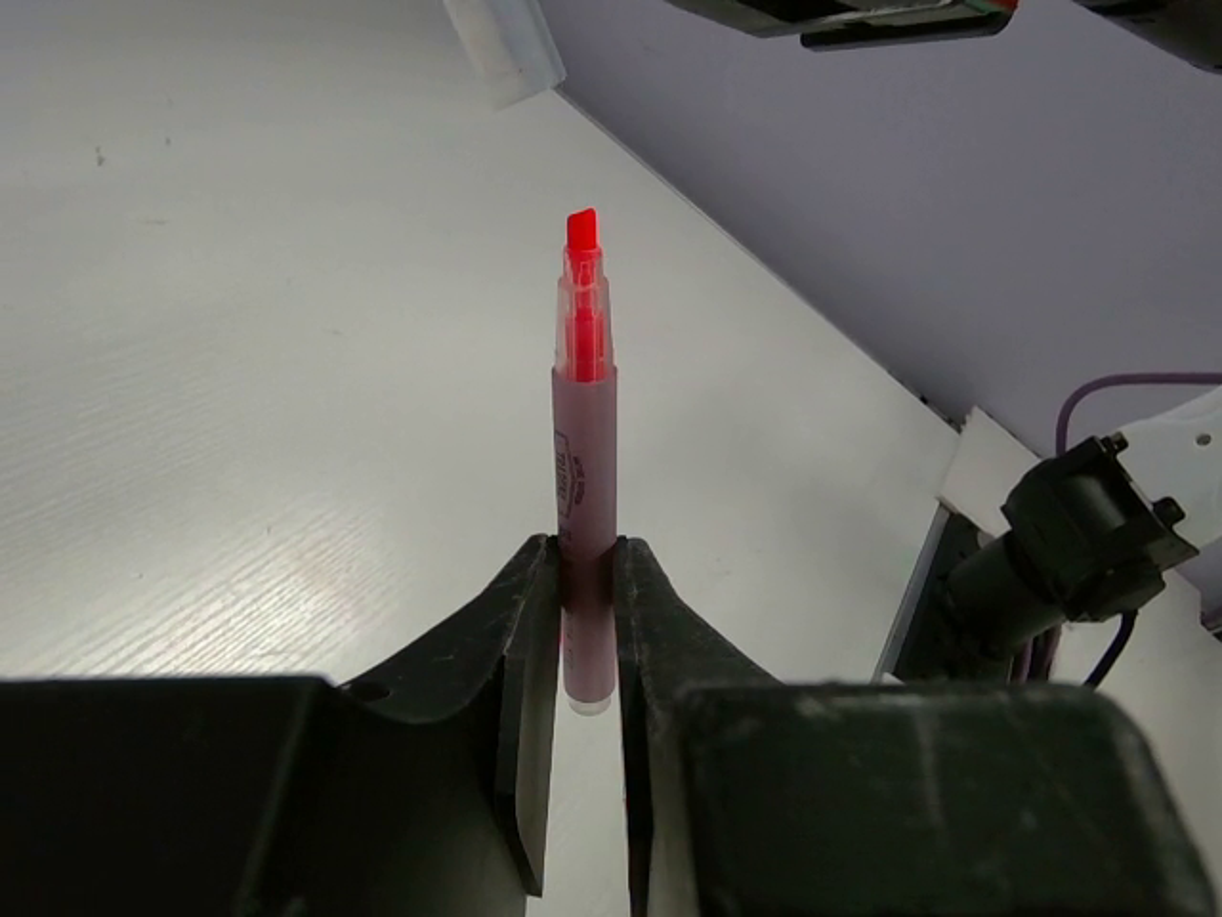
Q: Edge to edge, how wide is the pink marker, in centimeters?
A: ~1.0 centimeters
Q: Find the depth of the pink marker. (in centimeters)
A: ~11.8 centimeters
